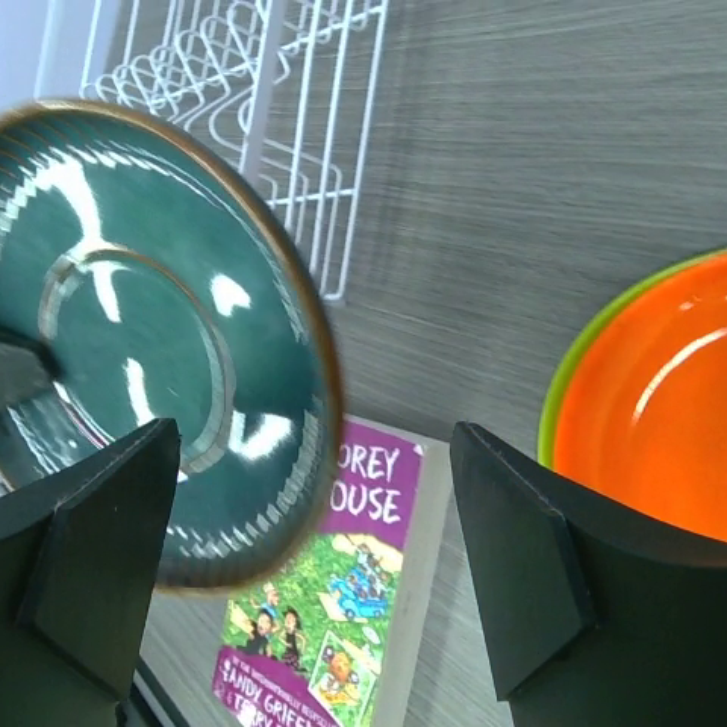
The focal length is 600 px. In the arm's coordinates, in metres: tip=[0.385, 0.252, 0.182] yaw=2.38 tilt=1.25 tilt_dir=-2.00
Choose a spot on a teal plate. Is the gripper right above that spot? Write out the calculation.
Teal plate: at (94, 234)
Going straight down, the gripper lands at: (312, 434)
Gap right in the picture ~ -0.035 m
Gap up in the picture ~ 0.051 m
Picture right, in the arm's axes = (cos(yaw), sin(yaw)) = (cos(2.38), sin(2.38)) = (-0.724, 0.690)
Picture up, in the arm's axes = (-sin(yaw), cos(yaw)) = (-0.690, -0.724)
Move = gap right * picture right + gap up * picture up = -0.035 * (-0.724, 0.690) + 0.051 * (-0.690, -0.724) = (-0.010, -0.061) m
Goal = tip + move = (0.385, 0.252) + (-0.010, -0.061) = (0.375, 0.191) m
Distance to move = sqrt((-0.010)**2 + (-0.061)**2) = 0.062 m
Lined up (within 0.02 m)? 0.062 >= 0.02, so no
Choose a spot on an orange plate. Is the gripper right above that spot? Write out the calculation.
Orange plate: at (682, 420)
Going straight down, the gripper lands at: (312, 434)
Gap right in the picture ~ 0.048 m
Gap up in the picture ~ 0.014 m
Picture right, in the arm's axes = (cos(yaw), sin(yaw)) = (cos(2.38), sin(2.38)) = (-0.724, 0.690)
Picture up, in the arm's axes = (-sin(yaw), cos(yaw)) = (-0.690, -0.724)
Move = gap right * picture right + gap up * picture up = 0.048 * (-0.724, 0.690) + 0.014 * (-0.690, -0.724) = (-0.044, 0.023) m
Goal = tip + move = (0.385, 0.252) + (-0.044, 0.023) = (0.341, 0.275) m
Distance to move = sqrt((-0.044)**2 + 0.023**2) = 0.050 m
Lined up (within 0.02 m)? 0.050 >= 0.02, so no
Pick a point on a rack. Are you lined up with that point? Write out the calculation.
Rack: at (268, 79)
Going straight down, the gripper lands at: (312, 434)
Gap right in the picture ~ -0.193 m
Gap up in the picture ~ 0.297 m
Picture right, in the arm's axes = (cos(yaw), sin(yaw)) = (cos(2.38), sin(2.38)) = (-0.724, 0.690)
Picture up, in the arm's axes = (-sin(yaw), cos(yaw)) = (-0.690, -0.724)
Move = gap right * picture right + gap up * picture up = -0.193 * (-0.724, 0.690) + 0.297 * (-0.690, -0.724) = (-0.065, -0.348) m
Goal = tip + move = (0.385, 0.252) + (-0.065, -0.348) = (0.320, -0.096) m
Distance to move = sqrt((-0.065)**2 + (-0.348)**2) = 0.354 m
Lined up (within 0.02 m)? 0.354 >= 0.02, so no
